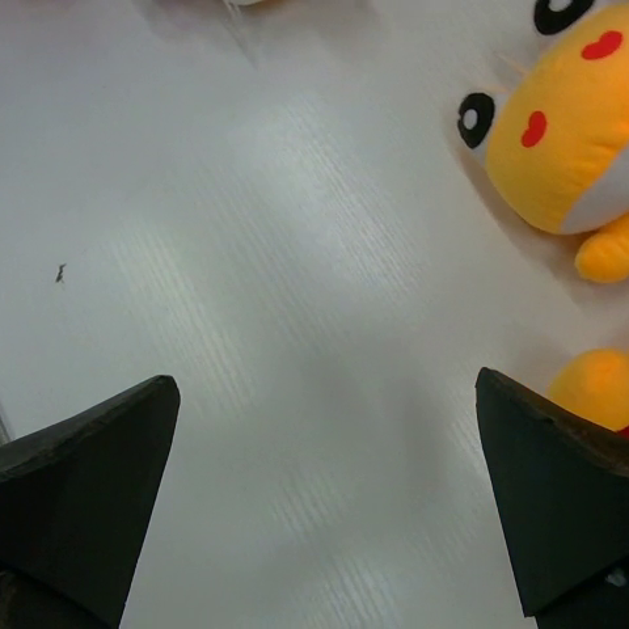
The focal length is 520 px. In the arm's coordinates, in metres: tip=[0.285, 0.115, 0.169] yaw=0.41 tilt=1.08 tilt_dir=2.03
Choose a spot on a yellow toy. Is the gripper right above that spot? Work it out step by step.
Yellow toy: at (627, 138)
Spot straight below the gripper: (359, 403)
Error right in the image ≈ 0.118 m
Error up in the image ≈ 0.101 m
Image right, in the arm's axes = (cos(yaw), sin(yaw)) = (cos(0.41), sin(0.41)) = (0.917, 0.399)
Image up, in the arm's axes = (-sin(yaw), cos(yaw)) = (-0.399, 0.917)
Move = error right · image right + error up · image up = 0.118 · (0.917, 0.399) + 0.101 · (-0.399, 0.917) = (0.068, 0.140) m
Target = tip + move = (0.285, 0.115) + (0.068, 0.140) = (0.353, 0.255) m
Distance to move = √(0.068² + 0.140²) = 0.156 m
Lined up (within 0.02 m)? 0.156 ≥ 0.02, so no
